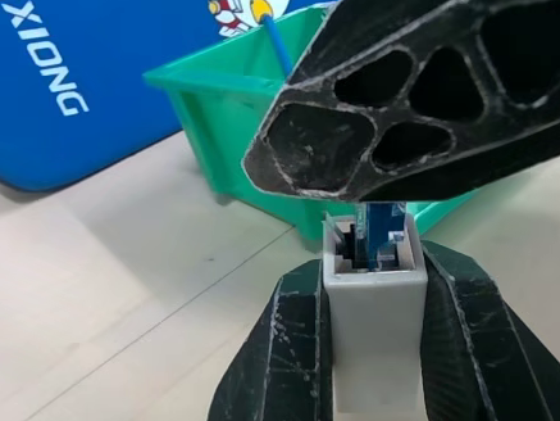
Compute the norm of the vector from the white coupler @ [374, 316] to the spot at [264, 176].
Roughly 0.030 m

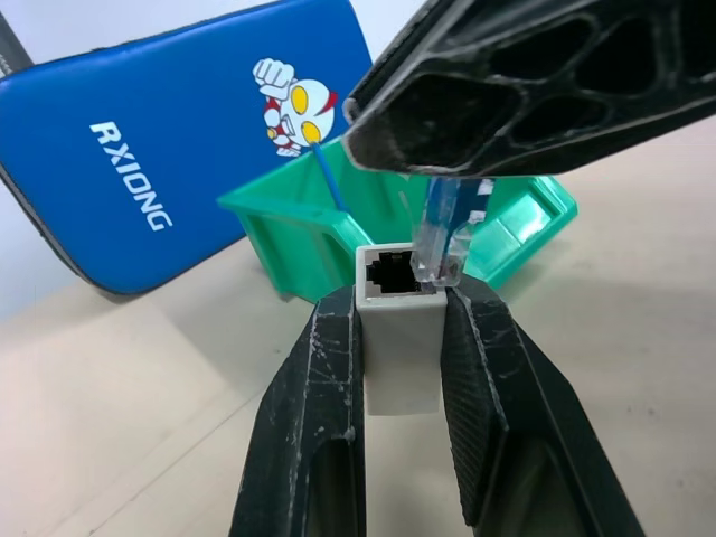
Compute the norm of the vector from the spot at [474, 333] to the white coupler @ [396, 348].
Roughly 0.021 m

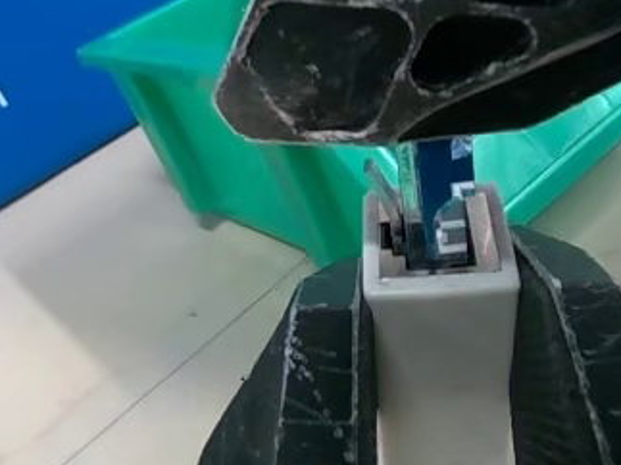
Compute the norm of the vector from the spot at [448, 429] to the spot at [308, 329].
Roughly 0.029 m

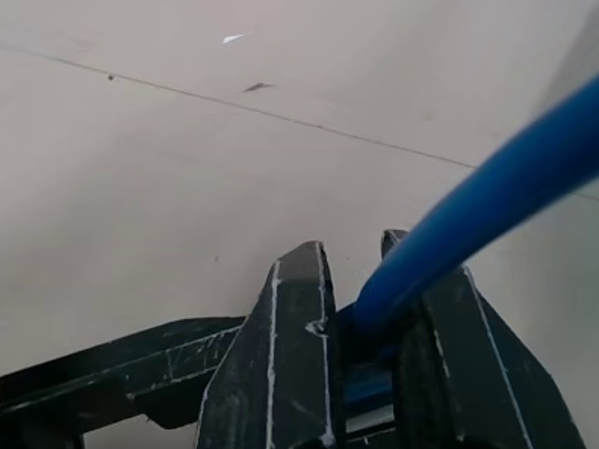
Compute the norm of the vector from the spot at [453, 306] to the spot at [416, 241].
Roughly 0.011 m

